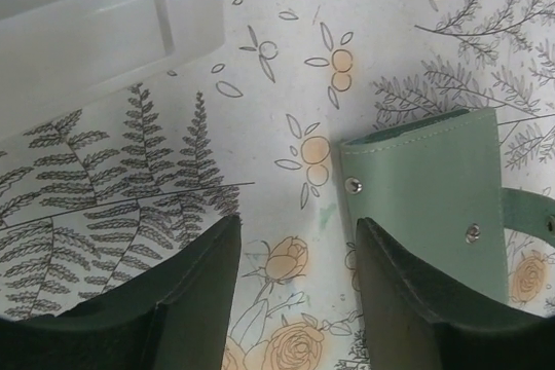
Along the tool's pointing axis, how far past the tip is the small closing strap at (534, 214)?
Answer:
3.0 centimeters
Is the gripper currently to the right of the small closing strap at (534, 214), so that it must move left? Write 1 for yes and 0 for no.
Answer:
0
